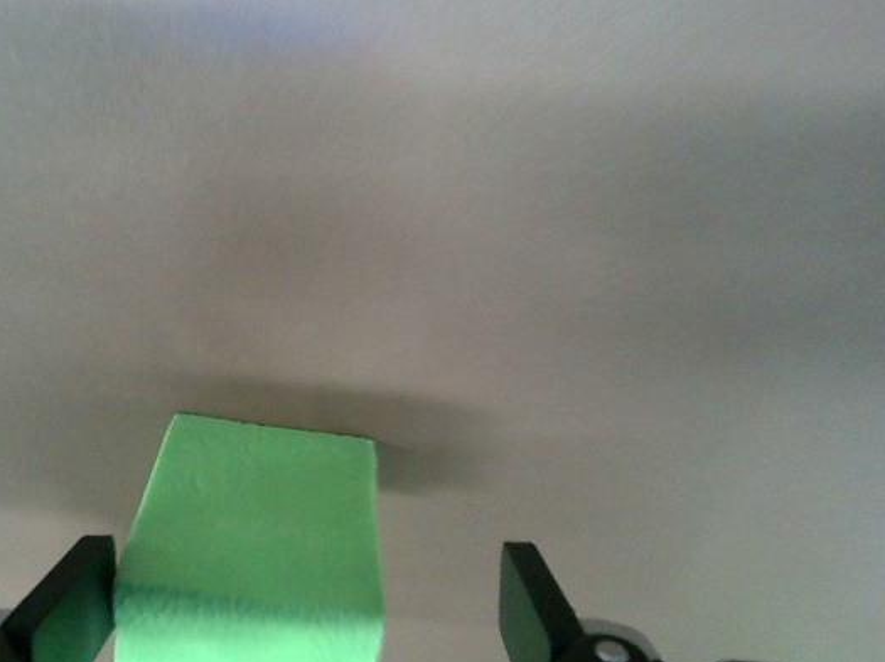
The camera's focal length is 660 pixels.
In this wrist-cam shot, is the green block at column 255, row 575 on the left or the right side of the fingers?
Relative to the gripper, the green block at column 255, row 575 is on the left.
